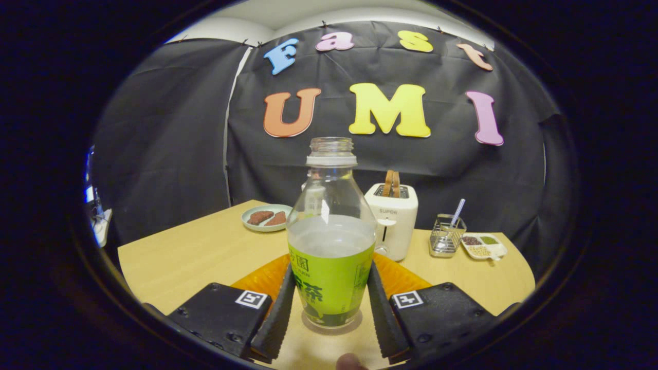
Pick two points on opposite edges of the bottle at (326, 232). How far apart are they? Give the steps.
Real size ≈ 5.8 cm
Edges: (287, 232), (374, 232)
Size in the image = 374 - 287 = 87 px
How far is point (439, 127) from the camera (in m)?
0.506
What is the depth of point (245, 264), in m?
0.325
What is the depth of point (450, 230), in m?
0.335
